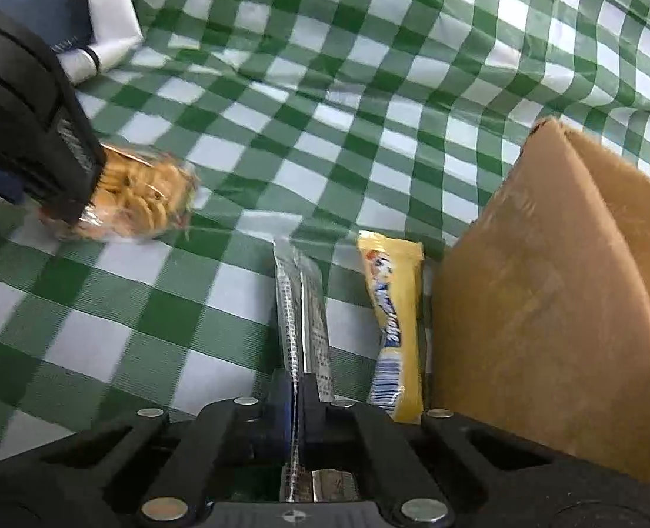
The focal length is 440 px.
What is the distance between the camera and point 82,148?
0.376 ft

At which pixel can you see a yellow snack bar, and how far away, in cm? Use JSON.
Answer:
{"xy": [396, 319], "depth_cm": 21.4}

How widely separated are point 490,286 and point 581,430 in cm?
10.6

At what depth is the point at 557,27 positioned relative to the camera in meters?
0.375

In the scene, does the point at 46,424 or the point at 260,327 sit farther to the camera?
the point at 260,327

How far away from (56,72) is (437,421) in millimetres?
122

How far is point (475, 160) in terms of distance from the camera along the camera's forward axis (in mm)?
410

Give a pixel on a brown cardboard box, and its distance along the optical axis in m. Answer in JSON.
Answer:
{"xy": [563, 296], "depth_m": 0.143}

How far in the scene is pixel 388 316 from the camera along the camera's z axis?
0.709 feet

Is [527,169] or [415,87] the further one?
[415,87]

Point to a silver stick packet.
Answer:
[302,313]

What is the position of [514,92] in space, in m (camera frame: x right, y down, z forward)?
(0.198, -0.178, 0.403)

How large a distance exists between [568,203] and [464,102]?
0.300 metres

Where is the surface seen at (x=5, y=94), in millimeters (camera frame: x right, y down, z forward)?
(-70, -39, 73)

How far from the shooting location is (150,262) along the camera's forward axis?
0.727ft

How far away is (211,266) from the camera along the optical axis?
234 millimetres

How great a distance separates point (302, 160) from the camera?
32.2 centimetres

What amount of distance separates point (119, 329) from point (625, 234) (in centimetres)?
29.6

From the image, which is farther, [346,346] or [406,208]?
[406,208]

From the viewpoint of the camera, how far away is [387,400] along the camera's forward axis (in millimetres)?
189
